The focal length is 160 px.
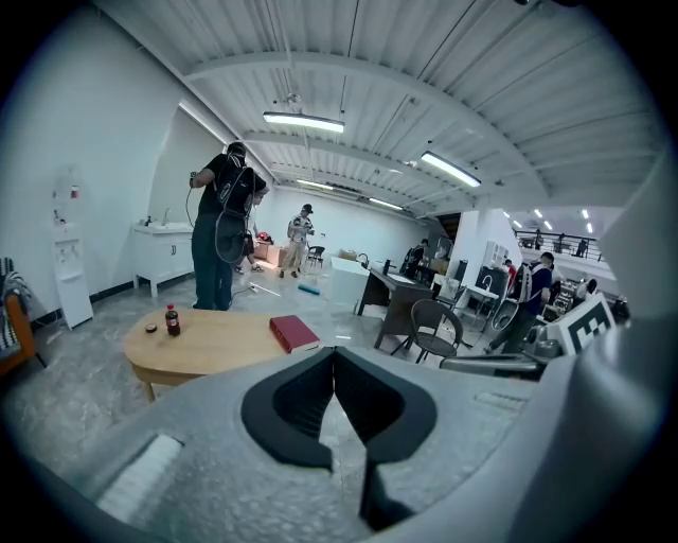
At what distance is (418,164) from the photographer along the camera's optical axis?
9.025 ft

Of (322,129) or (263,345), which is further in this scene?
(322,129)

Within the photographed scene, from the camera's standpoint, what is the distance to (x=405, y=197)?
187.26 inches

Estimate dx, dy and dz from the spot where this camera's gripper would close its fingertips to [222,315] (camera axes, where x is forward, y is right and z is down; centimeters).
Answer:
(74.4, -70.5, 23.2)

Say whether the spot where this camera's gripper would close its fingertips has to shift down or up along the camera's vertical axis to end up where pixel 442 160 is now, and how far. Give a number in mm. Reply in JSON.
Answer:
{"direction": "up", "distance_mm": 1706}

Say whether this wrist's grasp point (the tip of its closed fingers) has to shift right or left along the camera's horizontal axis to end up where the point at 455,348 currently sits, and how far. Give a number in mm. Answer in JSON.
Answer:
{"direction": "right", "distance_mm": 1056}

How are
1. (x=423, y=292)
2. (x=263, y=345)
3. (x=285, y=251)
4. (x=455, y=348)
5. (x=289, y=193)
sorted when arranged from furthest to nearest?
(x=289, y=193)
(x=285, y=251)
(x=423, y=292)
(x=455, y=348)
(x=263, y=345)

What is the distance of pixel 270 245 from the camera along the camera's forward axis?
4.282 meters

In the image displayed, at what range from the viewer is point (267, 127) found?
2419 mm

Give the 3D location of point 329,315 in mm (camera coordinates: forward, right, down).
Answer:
(2206, -79, 650)

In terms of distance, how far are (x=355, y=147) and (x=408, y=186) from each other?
2039 mm

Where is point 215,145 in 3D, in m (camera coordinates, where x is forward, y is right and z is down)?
(2.222, -2.356, -2.433)

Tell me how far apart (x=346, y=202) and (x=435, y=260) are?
3411mm

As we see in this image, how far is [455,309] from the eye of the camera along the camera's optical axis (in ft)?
9.918

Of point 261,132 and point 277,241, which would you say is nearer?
point 261,132

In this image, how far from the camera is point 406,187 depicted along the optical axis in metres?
4.084

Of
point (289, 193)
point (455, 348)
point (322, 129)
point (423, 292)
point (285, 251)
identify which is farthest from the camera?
point (289, 193)

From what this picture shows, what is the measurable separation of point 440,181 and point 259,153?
4530mm

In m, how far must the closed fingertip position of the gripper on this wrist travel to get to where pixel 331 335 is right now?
1.773

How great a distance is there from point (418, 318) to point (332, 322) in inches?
42.27

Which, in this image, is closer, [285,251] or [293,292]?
[293,292]

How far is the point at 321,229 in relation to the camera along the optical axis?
537.4cm

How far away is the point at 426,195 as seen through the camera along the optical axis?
160.18 inches

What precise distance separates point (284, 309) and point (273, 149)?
390.1 centimetres

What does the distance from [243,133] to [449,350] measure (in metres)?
4.793

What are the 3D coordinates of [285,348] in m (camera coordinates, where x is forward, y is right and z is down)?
(0.740, -0.252, 0.398)

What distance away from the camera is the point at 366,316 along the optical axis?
2.421 m
